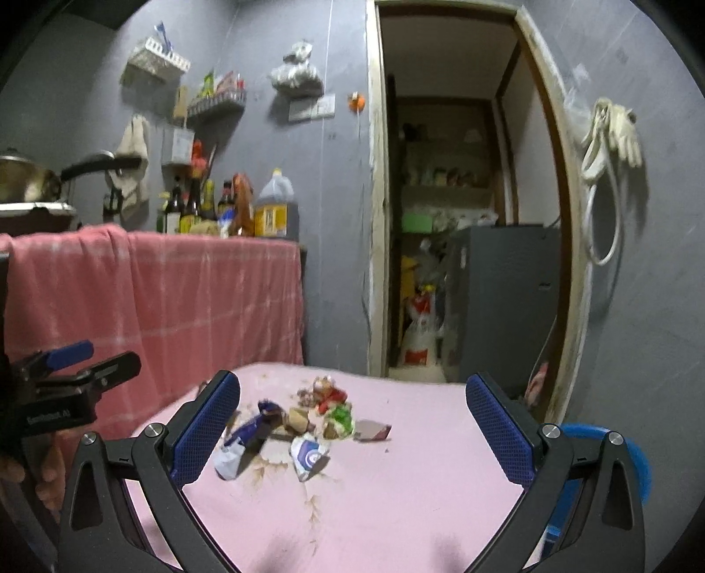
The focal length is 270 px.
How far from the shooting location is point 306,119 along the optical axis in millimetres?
800

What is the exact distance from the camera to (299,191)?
0.841m

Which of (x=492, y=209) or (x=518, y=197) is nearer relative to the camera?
(x=518, y=197)

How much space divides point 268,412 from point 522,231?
4.004ft

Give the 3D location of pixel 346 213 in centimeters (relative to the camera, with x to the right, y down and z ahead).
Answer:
(-1.1, -25.0, 82.1)

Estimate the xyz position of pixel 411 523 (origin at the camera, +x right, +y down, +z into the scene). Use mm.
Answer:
(49, 181, 153)

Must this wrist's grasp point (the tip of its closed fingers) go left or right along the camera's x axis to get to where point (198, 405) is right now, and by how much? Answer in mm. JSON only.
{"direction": "left", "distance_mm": 53}

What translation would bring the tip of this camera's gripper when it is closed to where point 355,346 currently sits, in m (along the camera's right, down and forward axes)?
(0.017, 0.132, 0.740)

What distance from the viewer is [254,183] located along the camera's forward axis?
0.875m

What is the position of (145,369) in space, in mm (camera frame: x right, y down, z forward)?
(-285, 105, 289)

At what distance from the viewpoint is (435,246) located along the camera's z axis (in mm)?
1689

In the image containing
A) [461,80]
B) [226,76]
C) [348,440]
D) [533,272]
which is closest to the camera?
[348,440]

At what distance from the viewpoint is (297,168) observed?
832 millimetres

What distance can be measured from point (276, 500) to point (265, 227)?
0.751 m

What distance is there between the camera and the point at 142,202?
683mm

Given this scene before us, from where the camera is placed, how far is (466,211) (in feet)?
6.256

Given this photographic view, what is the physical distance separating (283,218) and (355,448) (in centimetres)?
68.4

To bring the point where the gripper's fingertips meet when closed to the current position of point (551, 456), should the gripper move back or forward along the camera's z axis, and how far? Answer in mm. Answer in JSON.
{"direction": "back", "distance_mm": 81}

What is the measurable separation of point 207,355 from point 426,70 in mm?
2168

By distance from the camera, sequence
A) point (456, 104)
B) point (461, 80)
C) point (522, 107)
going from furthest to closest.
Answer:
point (456, 104) → point (461, 80) → point (522, 107)

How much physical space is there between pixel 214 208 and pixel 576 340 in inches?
54.57

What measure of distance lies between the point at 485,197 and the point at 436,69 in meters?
1.076

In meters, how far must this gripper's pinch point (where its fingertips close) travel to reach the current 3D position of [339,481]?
0.150

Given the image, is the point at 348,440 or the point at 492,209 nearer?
the point at 348,440

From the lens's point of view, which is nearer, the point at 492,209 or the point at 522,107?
the point at 522,107

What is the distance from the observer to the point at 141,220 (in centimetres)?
71.4

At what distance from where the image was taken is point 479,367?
3.735ft
